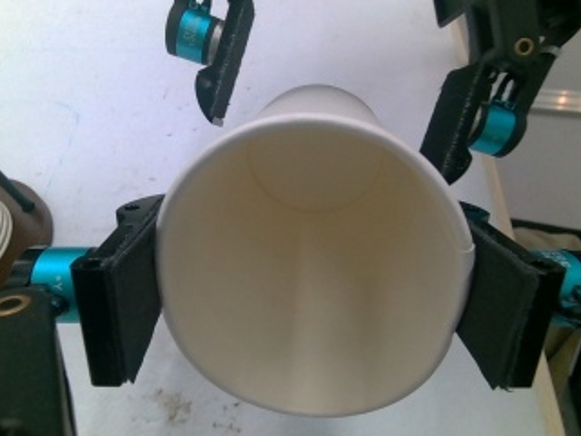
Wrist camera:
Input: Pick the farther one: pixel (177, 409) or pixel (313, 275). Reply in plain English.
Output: Pixel (177, 409), by depth.
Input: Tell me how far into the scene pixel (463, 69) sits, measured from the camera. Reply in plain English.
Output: Estimated at 12.9 centimeters.
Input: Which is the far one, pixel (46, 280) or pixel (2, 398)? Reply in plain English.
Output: Pixel (46, 280) sits farther back.
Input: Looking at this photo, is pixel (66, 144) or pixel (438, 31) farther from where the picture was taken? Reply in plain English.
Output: My answer is pixel (438, 31).
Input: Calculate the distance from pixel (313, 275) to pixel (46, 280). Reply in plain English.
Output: Somewhere around 7.7 centimeters.
